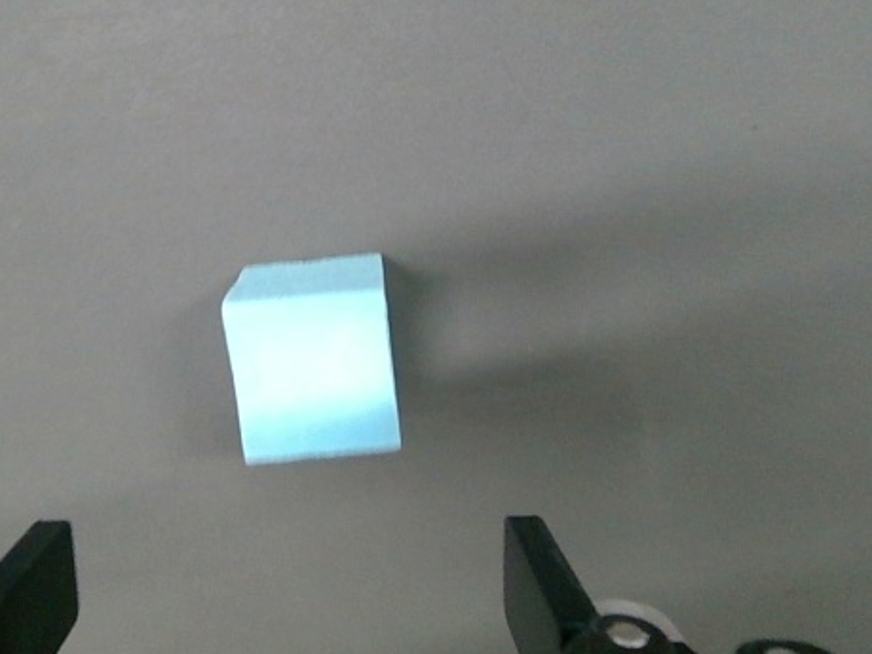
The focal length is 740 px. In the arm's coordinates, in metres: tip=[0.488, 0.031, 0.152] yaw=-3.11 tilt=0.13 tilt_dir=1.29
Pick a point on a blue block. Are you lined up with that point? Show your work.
Blue block: pixel (308, 341)
Going straight down, the gripper lands at: (319, 408)
Error right in the picture ≈ -0.003 m
Error up in the picture ≈ 0.024 m
Picture right, in the arm's axes = (cos(yaw), sin(yaw)) = (cos(-3.11), sin(-3.11)) = (-1.000, -0.032)
Picture up, in the arm's axes = (-sin(yaw), cos(yaw)) = (0.032, -1.000)
Move = error right * picture right + error up * picture up = -0.003 * (-1.000, -0.032) + 0.024 * (0.032, -1.000) = (0.004, -0.024) m
Goal = tip + move = (0.488, 0.031) + (0.004, -0.024) = (0.492, 0.007) m
Length of the move = sqrt(0.004^2 + (-0.024)^2) = 0.024 m
Lined up (within 0.02 m)? 0.024 >= 0.02, so no
